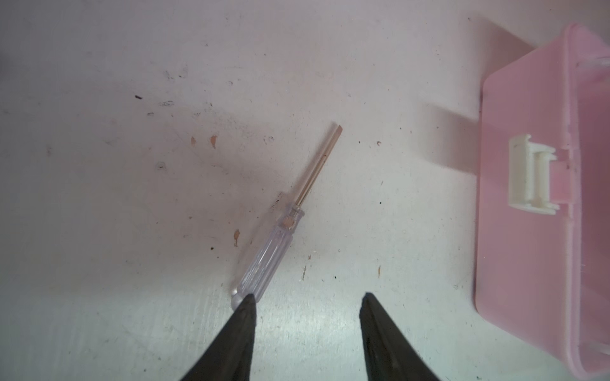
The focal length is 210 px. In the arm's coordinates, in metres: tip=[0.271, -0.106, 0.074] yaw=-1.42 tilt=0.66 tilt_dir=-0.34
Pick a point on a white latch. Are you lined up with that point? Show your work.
White latch: pixel (530, 156)
Spot straight below the gripper: (274, 271)
Gap right in the picture: about 0.169 m
Gap up in the picture: about 0.075 m
Picture right, in the arm's axes = (cos(yaw), sin(yaw)) = (cos(-1.42), sin(-1.42)) = (0.150, -0.989)
Picture up, in the arm's axes = (-sin(yaw), cos(yaw)) = (0.989, 0.150)
Move = gap right * picture right + gap up * picture up = 0.169 * (0.150, -0.989) + 0.075 * (0.989, 0.150) = (0.100, -0.156) m
Target = tip + move = (0.271, -0.106) + (0.100, -0.156) = (0.371, -0.262) m
Distance to move = sqrt(0.100^2 + (-0.156)^2) = 0.185 m
Lined up (within 0.02 m)? 0.185 >= 0.02, so no
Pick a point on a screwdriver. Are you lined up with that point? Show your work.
Screwdriver: pixel (255, 281)
Spot straight below the gripper: (274, 271)
Gap right in the picture: about -0.014 m
Gap up in the picture: about -0.005 m
Picture right, in the arm's axes = (cos(yaw), sin(yaw)) = (cos(-1.42), sin(-1.42)) = (0.150, -0.989)
Picture up, in the arm's axes = (-sin(yaw), cos(yaw)) = (0.989, 0.150)
Move = gap right * picture right + gap up * picture up = -0.014 * (0.150, -0.989) + (-0.005) * (0.989, 0.150) = (-0.007, 0.013) m
Target = tip + move = (0.271, -0.106) + (-0.007, 0.013) = (0.264, -0.093) m
Distance to move = sqrt((-0.007)^2 + 0.013^2) = 0.015 m
Lined up (within 0.02 m)? 0.015 < 0.02, so yes
